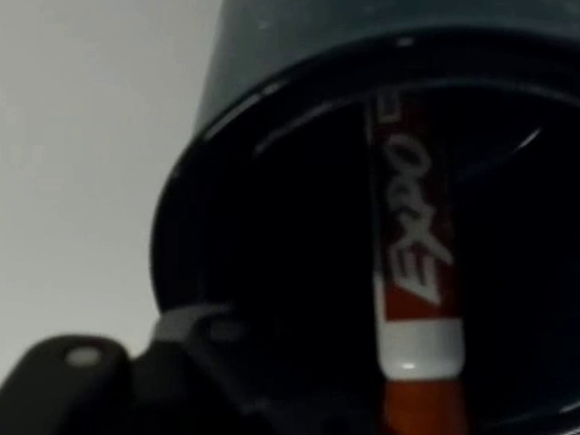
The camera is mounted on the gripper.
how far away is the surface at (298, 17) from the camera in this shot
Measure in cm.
Somewhere near 14.5 cm.
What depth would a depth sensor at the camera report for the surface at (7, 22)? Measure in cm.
I'd say 22.7 cm.
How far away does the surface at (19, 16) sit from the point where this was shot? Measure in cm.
22.6 cm from the camera.
